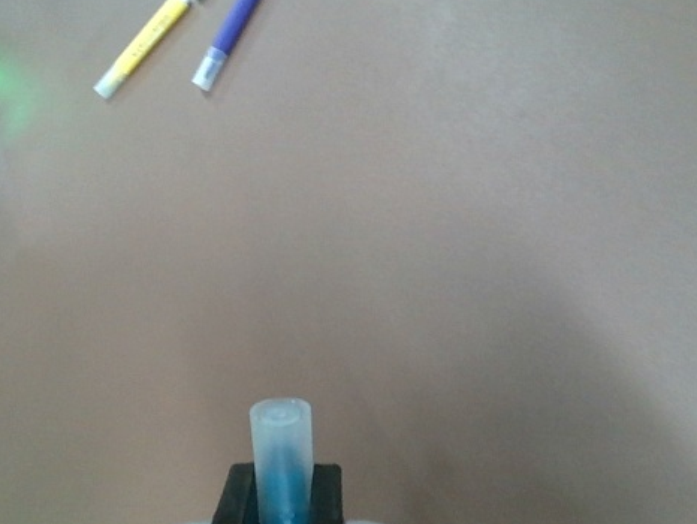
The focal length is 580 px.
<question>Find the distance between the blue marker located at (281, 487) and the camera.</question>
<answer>about 14.8 cm</answer>
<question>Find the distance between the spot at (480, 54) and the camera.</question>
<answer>about 37.7 cm</answer>
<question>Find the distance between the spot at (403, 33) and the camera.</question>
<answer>about 41.4 cm</answer>
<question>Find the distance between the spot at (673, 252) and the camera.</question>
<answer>about 28.7 cm</answer>
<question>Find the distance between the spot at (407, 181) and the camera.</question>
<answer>about 37.8 cm</answer>
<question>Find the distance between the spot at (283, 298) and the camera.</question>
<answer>about 40.4 cm</answer>
